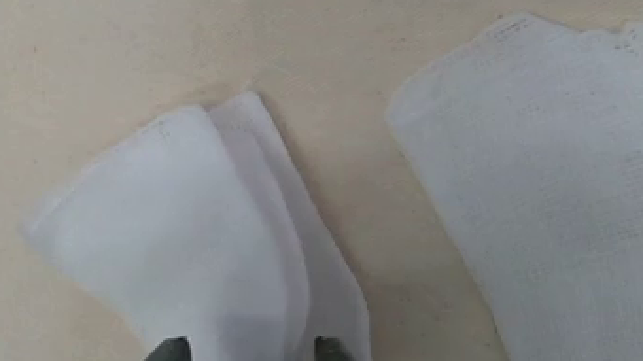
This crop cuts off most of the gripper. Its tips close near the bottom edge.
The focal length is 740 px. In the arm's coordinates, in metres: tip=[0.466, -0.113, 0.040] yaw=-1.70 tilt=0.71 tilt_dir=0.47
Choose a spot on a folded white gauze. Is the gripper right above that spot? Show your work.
Folded white gauze: pixel (190, 259)
Going straight down, the gripper lands at: (257, 346)
Gap right in the picture ≈ -0.015 m
Gap up in the picture ≈ 0.016 m
Picture right, in the arm's axes = (cos(yaw), sin(yaw)) = (cos(-1.70), sin(-1.70)) = (-0.129, -0.992)
Picture up, in the arm's axes = (-sin(yaw), cos(yaw)) = (0.992, -0.129)
Move = gap right · picture right + gap up · picture up = -0.015 · (-0.129, -0.992) + 0.016 · (0.992, -0.129) = (0.018, 0.013) m
Target = tip + move = (0.466, -0.113) + (0.018, 0.013) = (0.484, -0.100) m
Distance to move = √(0.018² + 0.013²) = 0.022 m
Lined up (within 0.02 m)? 0.022 ≥ 0.02, so no
